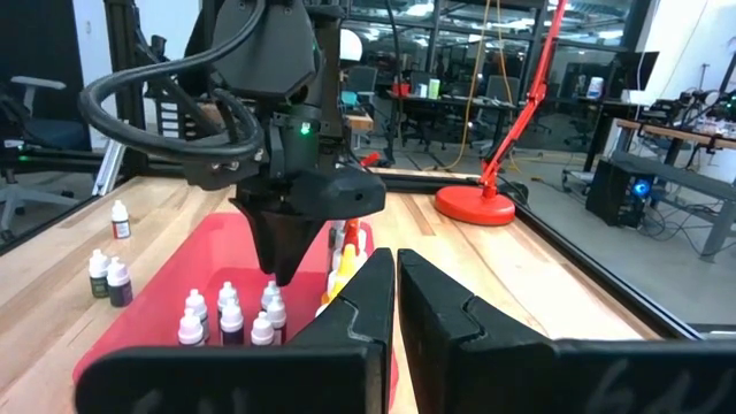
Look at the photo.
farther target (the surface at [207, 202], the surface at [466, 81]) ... surface at [466, 81]
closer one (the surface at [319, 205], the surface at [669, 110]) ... surface at [319, 205]
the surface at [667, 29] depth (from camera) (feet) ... 11
